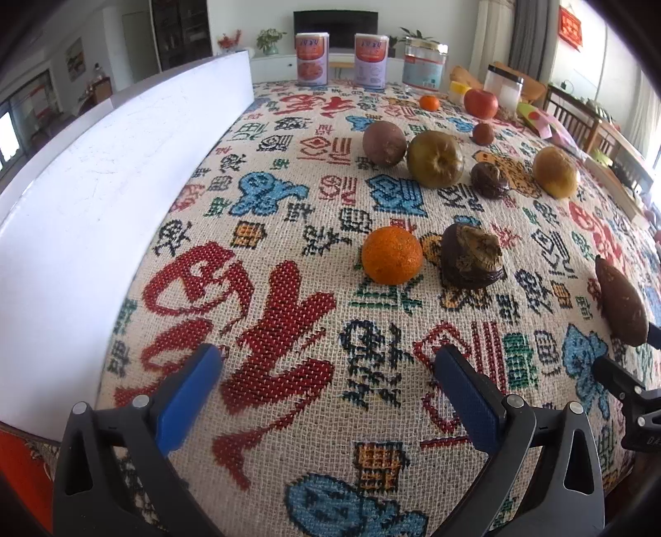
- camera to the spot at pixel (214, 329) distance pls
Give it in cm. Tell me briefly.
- The camera sees the spot at pixel (214, 329) at a depth of 12.1 cm.
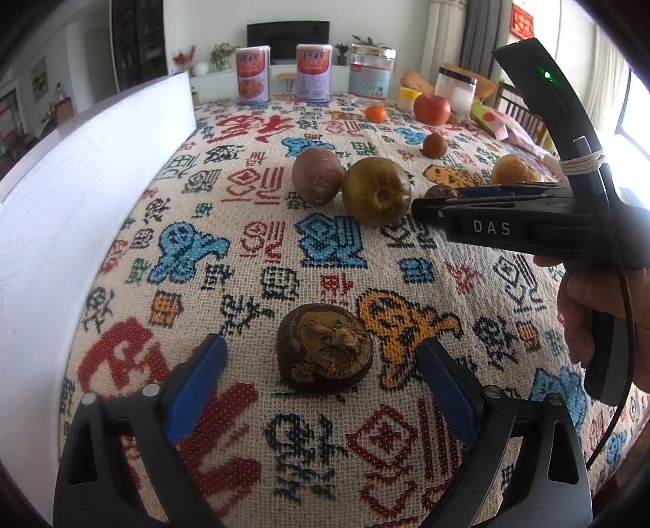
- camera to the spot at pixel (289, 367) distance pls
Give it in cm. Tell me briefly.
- The camera sees the spot at pixel (289, 367) at a depth of 9.6 cm.
